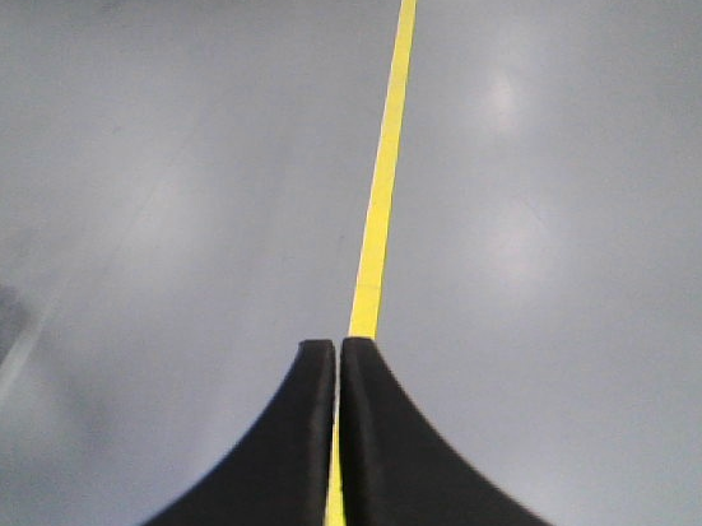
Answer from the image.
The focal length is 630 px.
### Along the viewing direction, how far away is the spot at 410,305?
Along the camera's viewing axis, the spot at 410,305 is 137.8 centimeters out.

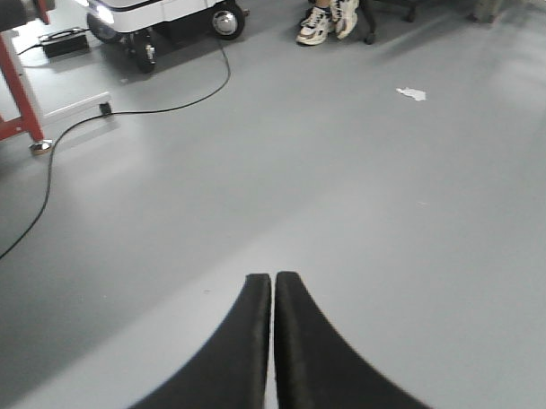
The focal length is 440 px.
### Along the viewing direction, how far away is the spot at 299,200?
Along the camera's viewing axis, the spot at 299,200 is 152.8 centimeters out.

